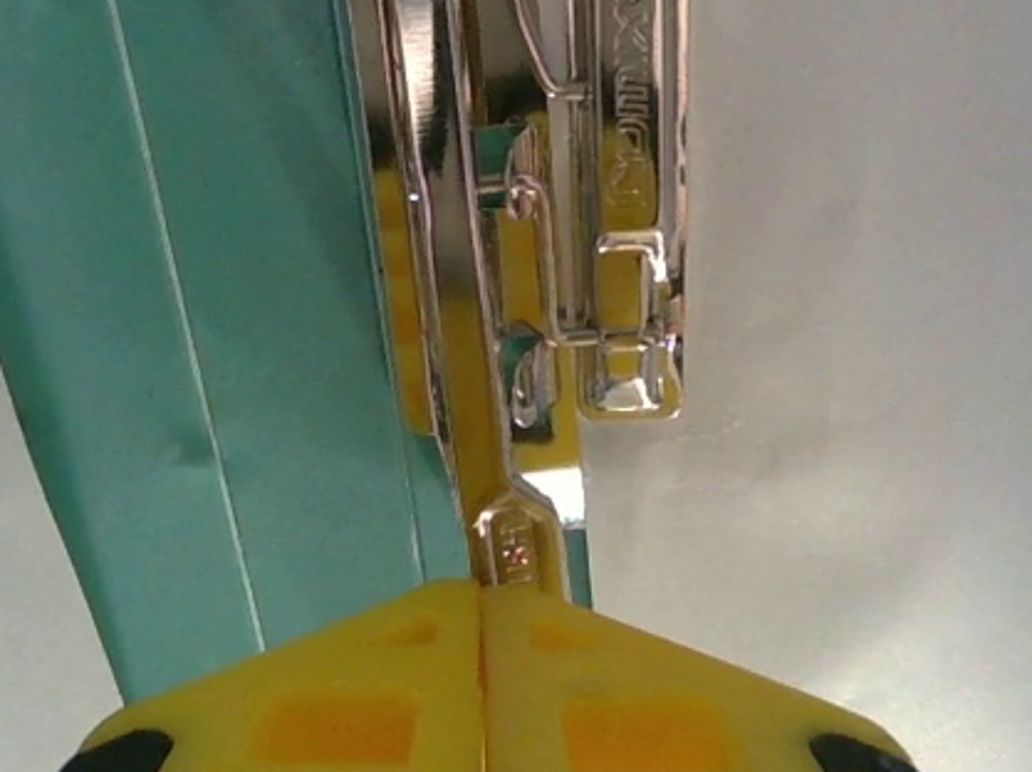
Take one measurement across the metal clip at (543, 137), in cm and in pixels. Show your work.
Actual span ~ 2.9 cm
Edges: (367, 137), (684, 137)
Span in pixels = 684 - 367 = 317 px
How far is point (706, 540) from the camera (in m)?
0.109
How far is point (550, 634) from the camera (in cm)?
7.9
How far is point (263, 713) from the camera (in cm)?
6.7
